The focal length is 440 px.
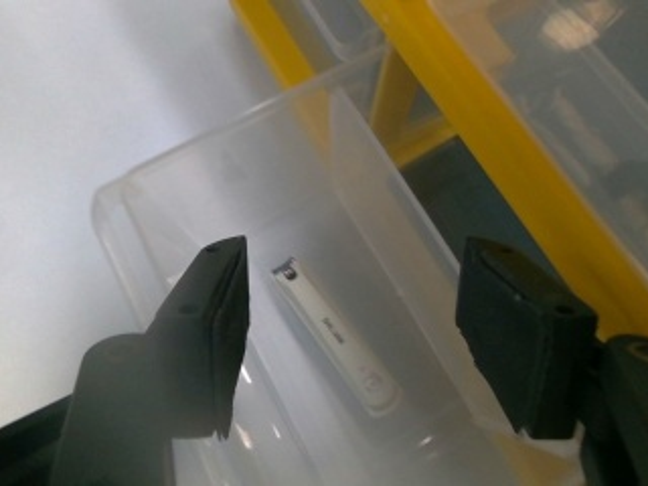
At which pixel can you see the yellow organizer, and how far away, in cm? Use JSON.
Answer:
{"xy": [535, 173], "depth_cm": 10.2}

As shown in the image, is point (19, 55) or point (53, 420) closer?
point (53, 420)

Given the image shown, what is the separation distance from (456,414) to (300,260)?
10.0 cm

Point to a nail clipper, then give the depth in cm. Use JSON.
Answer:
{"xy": [339, 339], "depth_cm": 16.9}

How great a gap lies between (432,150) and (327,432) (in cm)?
13.3

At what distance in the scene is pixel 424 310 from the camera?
0.205 m

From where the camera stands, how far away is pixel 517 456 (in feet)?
0.583

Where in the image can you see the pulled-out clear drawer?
(191, 191)

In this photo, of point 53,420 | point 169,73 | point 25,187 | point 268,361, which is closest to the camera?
point 53,420

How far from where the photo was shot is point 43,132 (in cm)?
23.5

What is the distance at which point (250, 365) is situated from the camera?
0.664 feet

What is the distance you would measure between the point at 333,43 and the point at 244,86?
0.118 metres

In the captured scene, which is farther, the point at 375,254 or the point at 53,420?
the point at 375,254

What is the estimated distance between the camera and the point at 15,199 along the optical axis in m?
0.224

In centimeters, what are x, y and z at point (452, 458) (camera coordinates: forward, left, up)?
(19.2, -5.6, -9.4)

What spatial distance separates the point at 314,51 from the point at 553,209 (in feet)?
0.485

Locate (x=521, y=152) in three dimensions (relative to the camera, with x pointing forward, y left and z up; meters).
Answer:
(0.103, -0.046, 0.021)

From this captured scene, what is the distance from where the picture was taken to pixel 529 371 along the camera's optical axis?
0.247ft

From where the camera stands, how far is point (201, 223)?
0.723 ft

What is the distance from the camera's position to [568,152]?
3.94 inches
